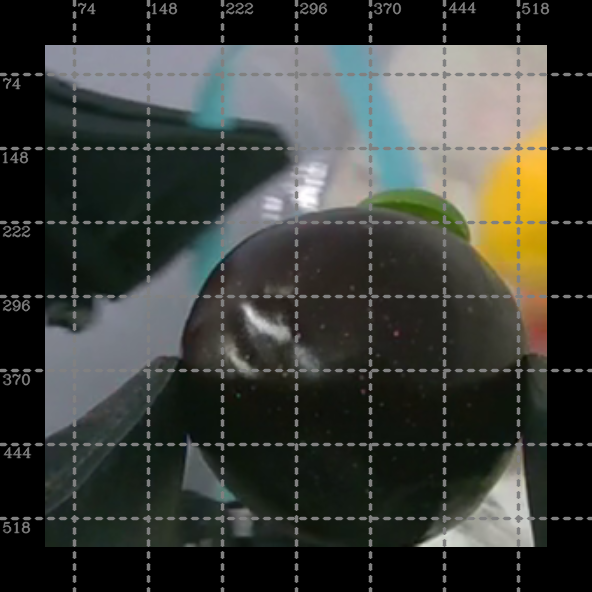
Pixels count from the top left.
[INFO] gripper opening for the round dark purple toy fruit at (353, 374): 6cm
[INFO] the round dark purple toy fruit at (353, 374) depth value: 13cm
